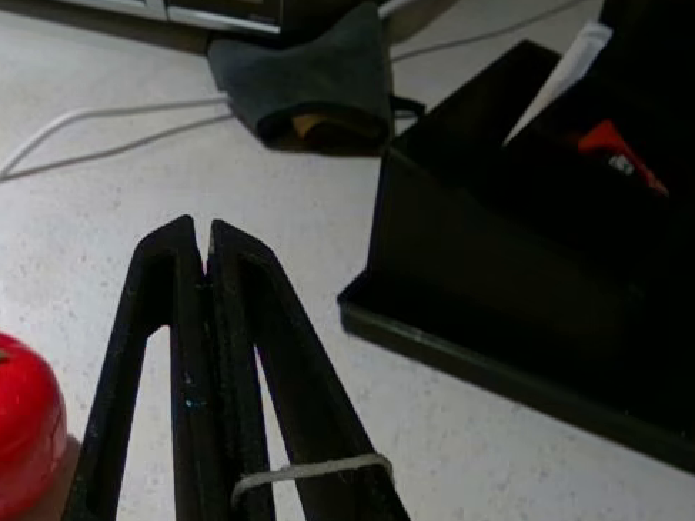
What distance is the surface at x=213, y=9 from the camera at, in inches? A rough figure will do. 27 in
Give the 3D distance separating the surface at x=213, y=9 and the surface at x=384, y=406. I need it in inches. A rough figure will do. 15 in
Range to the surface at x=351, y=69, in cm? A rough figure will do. 64 cm
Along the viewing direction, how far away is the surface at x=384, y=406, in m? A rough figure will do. 0.43 m
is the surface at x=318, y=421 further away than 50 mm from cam yes
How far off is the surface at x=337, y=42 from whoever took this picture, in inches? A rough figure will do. 26 in
